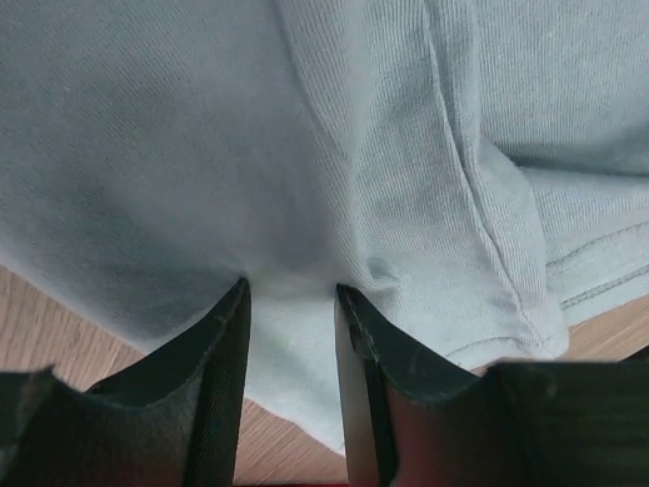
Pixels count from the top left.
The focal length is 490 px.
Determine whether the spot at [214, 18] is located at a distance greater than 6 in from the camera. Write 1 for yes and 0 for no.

0

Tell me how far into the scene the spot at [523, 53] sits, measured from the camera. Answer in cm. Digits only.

11.0

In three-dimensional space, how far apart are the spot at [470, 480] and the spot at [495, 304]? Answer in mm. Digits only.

141

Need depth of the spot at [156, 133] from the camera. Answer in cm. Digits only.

10.8

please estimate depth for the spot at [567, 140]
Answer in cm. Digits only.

13.1

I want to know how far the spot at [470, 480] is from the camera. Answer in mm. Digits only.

44

